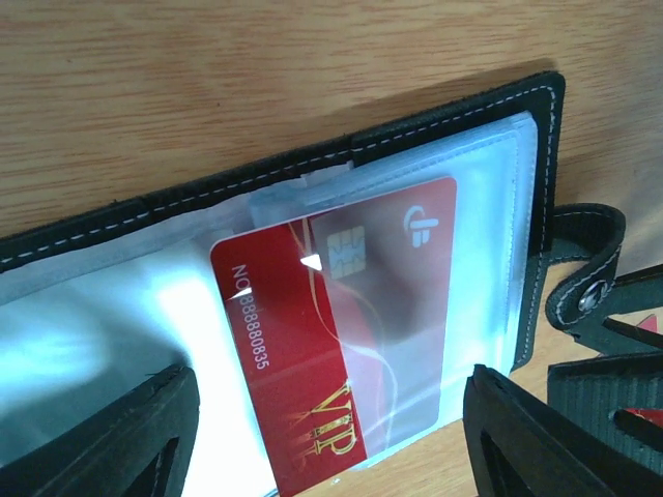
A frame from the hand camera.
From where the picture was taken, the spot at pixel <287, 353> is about 10 centimeters away.
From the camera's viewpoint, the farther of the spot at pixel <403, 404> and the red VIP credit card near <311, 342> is the spot at pixel <403, 404>.
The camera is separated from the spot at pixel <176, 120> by 7 centimeters.
